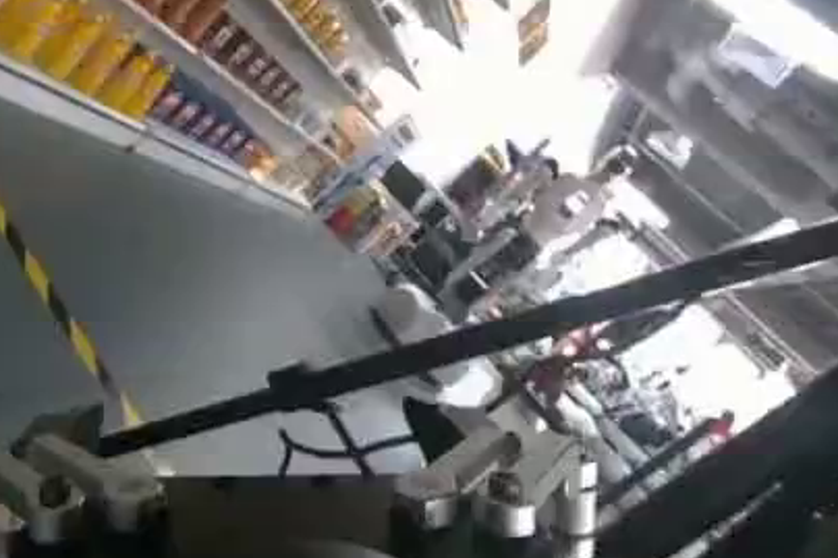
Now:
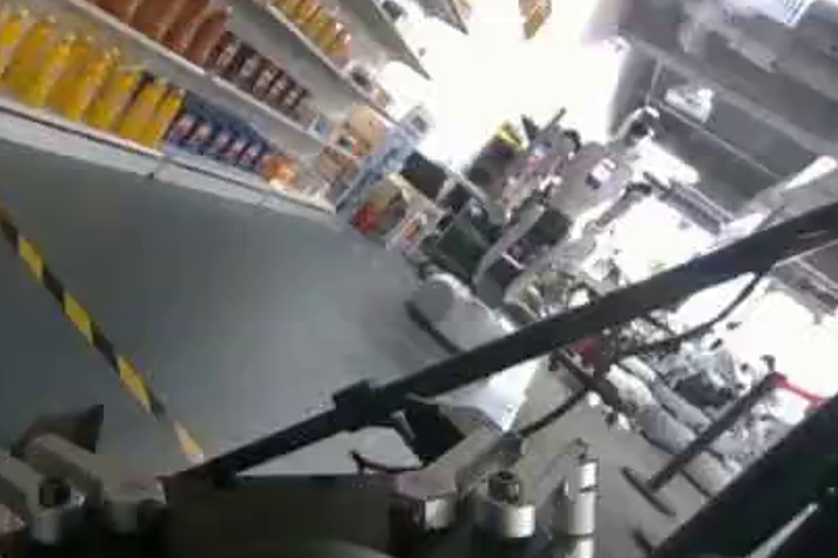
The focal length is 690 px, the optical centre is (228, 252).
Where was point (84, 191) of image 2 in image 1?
[59, 154]
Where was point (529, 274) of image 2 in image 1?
[493, 295]
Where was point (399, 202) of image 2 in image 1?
[376, 208]
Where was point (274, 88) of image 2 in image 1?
[265, 77]
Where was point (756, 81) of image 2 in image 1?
[734, 137]
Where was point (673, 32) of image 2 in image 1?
[661, 77]
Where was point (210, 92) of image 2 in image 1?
[200, 72]
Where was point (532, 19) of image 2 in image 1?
[528, 46]
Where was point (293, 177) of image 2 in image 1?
[274, 169]
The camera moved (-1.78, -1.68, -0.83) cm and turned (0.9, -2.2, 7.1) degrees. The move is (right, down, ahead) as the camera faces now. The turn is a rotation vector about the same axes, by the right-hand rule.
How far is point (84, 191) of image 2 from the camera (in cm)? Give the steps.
Match in image 1: (59, 154)
Lens distortion: small
With the camera's turn undone = (59, 154) rotated by (-0.9, 2.2, -7.1) degrees = (77, 186)
Disparity in x = 77 - 84 = -7 px, too small to triangulate
Depth ≈ 196.6 cm
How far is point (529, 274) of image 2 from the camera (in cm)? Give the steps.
Match in image 1: (493, 295)
Lens distortion: small
With the camera's turn undone = (493, 295) rotated by (-0.9, 2.2, -7.1) degrees = (528, 271)
Disparity in y = 271 - 274 = -3 px, too small to triangulate
Depth ≈ 346.5 cm
